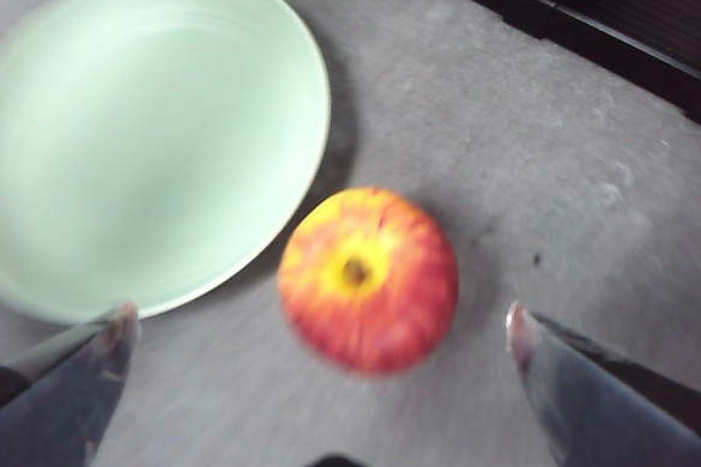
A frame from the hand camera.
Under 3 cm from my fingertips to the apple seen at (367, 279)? no
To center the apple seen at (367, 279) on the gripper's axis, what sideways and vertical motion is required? right: 1.5 cm and down: 2.1 cm
